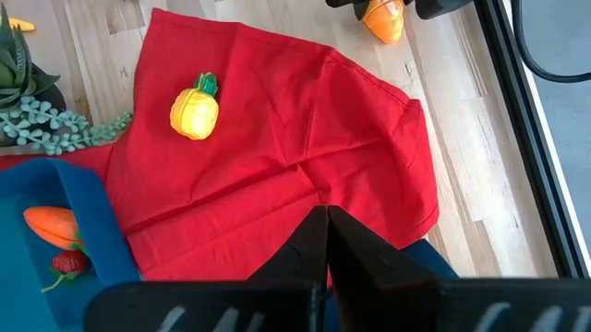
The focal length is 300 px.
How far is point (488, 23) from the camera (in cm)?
37.0
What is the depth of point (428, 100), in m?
0.370
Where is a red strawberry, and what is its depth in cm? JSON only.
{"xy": [70, 262], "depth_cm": 31.8}
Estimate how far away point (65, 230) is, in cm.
31.0
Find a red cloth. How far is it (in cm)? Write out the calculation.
Location: (317, 141)
Edge pixels: (114, 144), (428, 144)
Size in the image = 428 - 114 = 314 px
Actual size ~ 36.7 cm
Distance = focal length * actual size / size in the image = 300 * 36.7 / 314 = 35.1 cm
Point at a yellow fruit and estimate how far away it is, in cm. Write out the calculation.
Location: (194, 111)
Edge pixels: (178, 95), (217, 114)
Size in the image = sqrt((217 - 178)**2 + (114 - 95)**2) = 43 px
Actual size ~ 4.5 cm
Distance = focal length * actual size / size in the image = 300 * 4.5 / 43 = 31.4 cm
